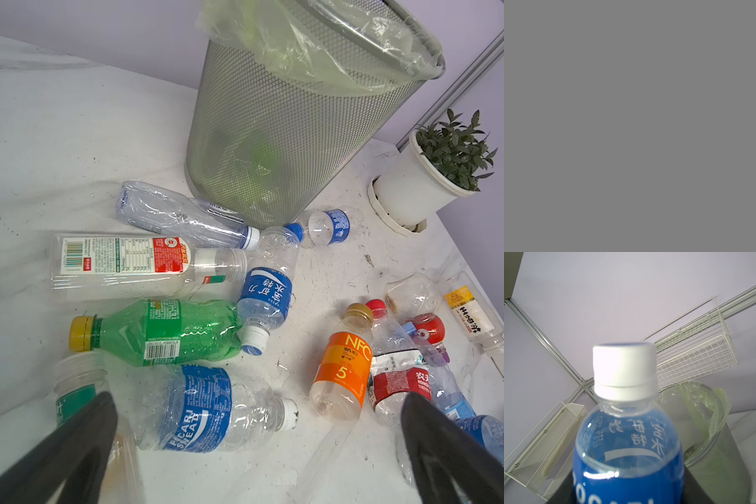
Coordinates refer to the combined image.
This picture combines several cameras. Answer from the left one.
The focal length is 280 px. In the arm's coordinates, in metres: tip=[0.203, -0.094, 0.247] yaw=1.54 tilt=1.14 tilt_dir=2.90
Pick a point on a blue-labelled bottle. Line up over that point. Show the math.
Blue-labelled bottle: at (202, 410)
Going straight down, the gripper lands at: (162, 448)
Error right in the picture ≈ 0.025 m
Error up in the picture ≈ 0.025 m
Picture right, in the arm's axes = (cos(yaw), sin(yaw)) = (cos(1.54), sin(1.54)) = (0.031, 1.000)
Picture up, in the arm's axes = (-sin(yaw), cos(yaw)) = (-1.000, 0.031)
Move = error right * picture right + error up * picture up = 0.025 * (0.031, 1.000) + 0.025 * (-1.000, 0.031) = (-0.024, 0.026) m
New position = tip + move = (0.203, -0.094) + (-0.024, 0.026) = (0.179, -0.068) m
Distance to move = sqrt((-0.024)^2 + 0.026^2) = 0.035 m
Lined up to begin with (within 0.02 m)? 0.035 >= 0.02, so no
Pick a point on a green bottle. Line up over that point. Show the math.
Green bottle: at (171, 332)
Going straight down, the gripper lands at: (162, 448)
Error right in the picture ≈ -0.012 m (as if seen from straight overhead; perspective puts the point's pixel right of the landing spot)
Error up in the picture ≈ 0.085 m
Picture right, in the arm's axes = (cos(yaw), sin(yaw)) = (cos(1.54), sin(1.54)) = (0.031, 1.000)
Picture up, in the arm's axes = (-sin(yaw), cos(yaw)) = (-1.000, 0.031)
Move = error right * picture right + error up * picture up = -0.012 * (0.031, 1.000) + 0.085 * (-1.000, 0.031) = (-0.085, -0.009) m
New position = tip + move = (0.203, -0.094) + (-0.085, -0.009) = (0.118, -0.103) m
Distance to move = sqrt((-0.085)^2 + (-0.009)^2) = 0.085 m
Lined up to begin with (within 0.02 m)? 0.085 >= 0.02, so no
